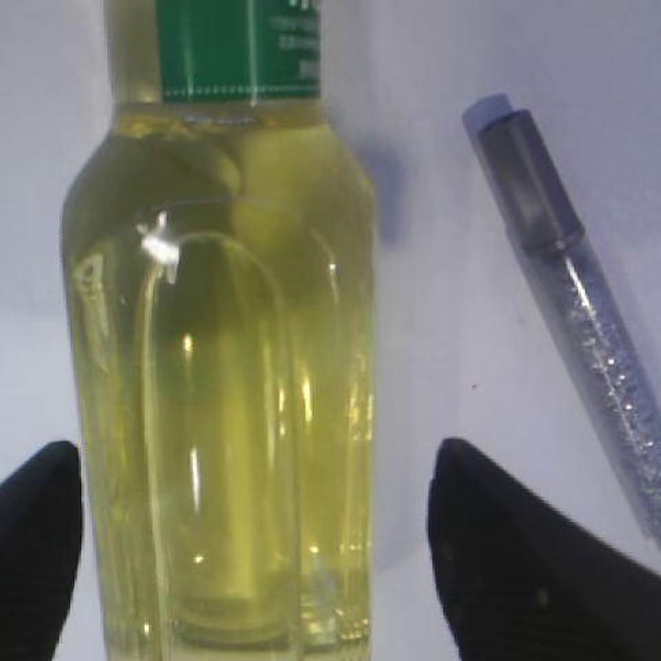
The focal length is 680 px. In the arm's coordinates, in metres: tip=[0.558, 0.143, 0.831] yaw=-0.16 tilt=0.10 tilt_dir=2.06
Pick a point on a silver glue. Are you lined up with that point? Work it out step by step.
Silver glue: pixel (594, 324)
Spot straight below the gripper: (266, 358)
Offset right in the image ≈ 0.079 m
Offset up in the image ≈ 0.015 m
Image right, in the arm's axes = (cos(yaw), sin(yaw)) = (cos(-0.16), sin(-0.16)) = (0.987, -0.159)
Image up, in the arm's axes = (-sin(yaw), cos(yaw)) = (0.159, 0.987)
Move = offset right · image right + offset up · image up = 0.079 · (0.987, -0.159) + 0.015 · (0.159, 0.987) = (0.080, 0.002) m
Target = tip + move = (0.558, 0.143) + (0.080, 0.002) = (0.638, 0.145) m
Length of the move = √(0.080² + 0.002²) = 0.080 m
Lined up (within 0.02 m)? 0.080 ≥ 0.02, so no
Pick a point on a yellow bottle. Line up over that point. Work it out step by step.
Yellow bottle: pixel (222, 415)
Spot straight below the gripper: (266, 358)
Offset right in the image ≈ -0.007 m
Offset up in the image ≈ 0.010 m, ignoring height (the point only appears below the landing spot because of the viewpoint)
Image right, in the arm's axes = (cos(yaw), sin(yaw)) = (cos(-0.16), sin(-0.16)) = (0.987, -0.159)
Image up, in the arm's axes = (-sin(yaw), cos(yaw)) = (0.159, 0.987)
Move = offset right · image right + offset up · image up = -0.007 · (0.987, -0.159) + 0.010 · (0.159, 0.987) = (-0.005, 0.011) m
Target = tip + move = (0.558, 0.143) + (-0.005, 0.011) = (0.553, 0.154) m
Length of the move = √((-0.005)² + 0.011²) = 0.012 m
Lined up before the move (within 0.02 m)? 0.012 < 0.02, so yes
